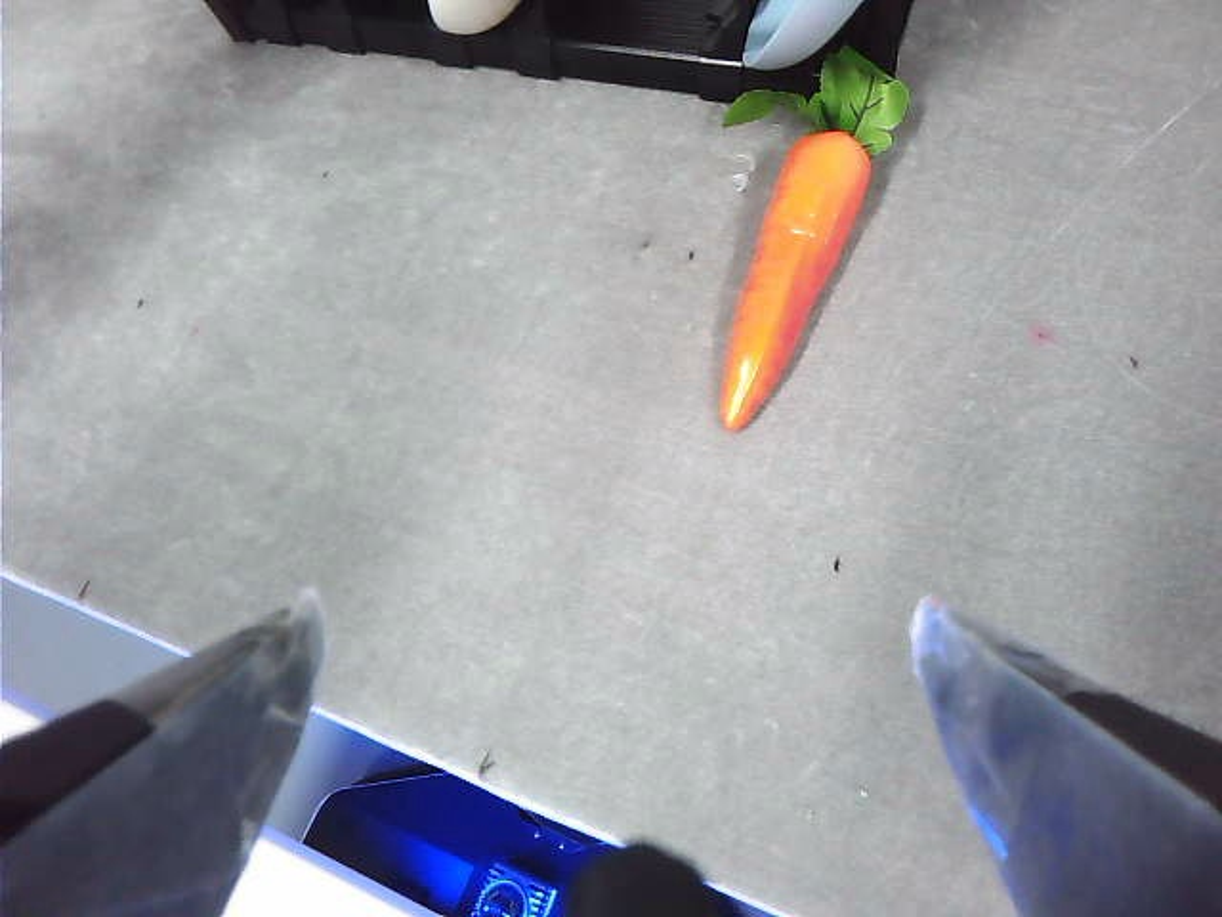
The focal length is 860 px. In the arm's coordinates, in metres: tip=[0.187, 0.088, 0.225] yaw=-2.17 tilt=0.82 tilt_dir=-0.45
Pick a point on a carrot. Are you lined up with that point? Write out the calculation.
Carrot: pixel (854, 109)
Spot straight below the gripper: (710, 762)
Offset right in the image ≈ 0.077 m
Offset up in the image ≈ 0.275 m
Image right, in the arm's axes = (cos(yaw), sin(yaw)) = (cos(-2.17), sin(-2.17)) = (-0.564, -0.826)
Image up, in the arm's axes = (-sin(yaw), cos(yaw)) = (0.826, -0.564)
Move = offset right · image right + offset up · image up = 0.077 · (-0.564, -0.826) + 0.275 · (0.826, -0.564) = (0.184, -0.219) m
New position = tip + move = (0.187, 0.088) + (0.184, -0.219) = (0.371, -0.131) m
Distance to move = √(0.184² + (-0.219)²) = 0.286 m
Lined up (within 0.02 m)? 0.286 ≥ 0.02, so no
